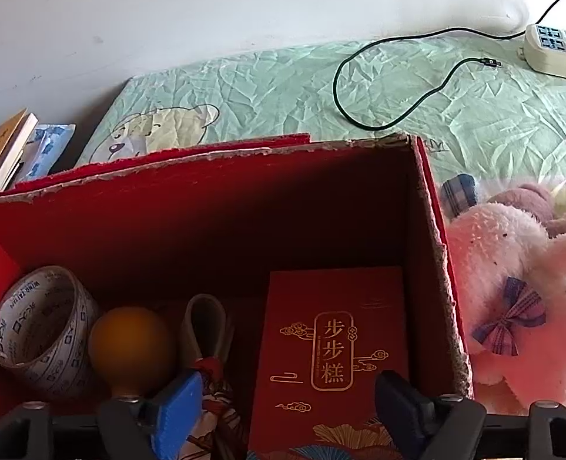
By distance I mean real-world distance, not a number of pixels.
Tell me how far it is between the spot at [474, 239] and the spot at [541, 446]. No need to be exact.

~14 cm

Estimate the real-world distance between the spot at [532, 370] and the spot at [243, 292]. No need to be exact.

~19 cm

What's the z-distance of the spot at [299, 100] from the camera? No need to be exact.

~47 cm

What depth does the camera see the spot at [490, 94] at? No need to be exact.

~42 cm

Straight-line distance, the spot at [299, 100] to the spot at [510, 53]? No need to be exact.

~29 cm

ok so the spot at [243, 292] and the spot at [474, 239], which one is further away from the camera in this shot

The spot at [243, 292]

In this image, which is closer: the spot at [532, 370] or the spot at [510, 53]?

The spot at [532, 370]

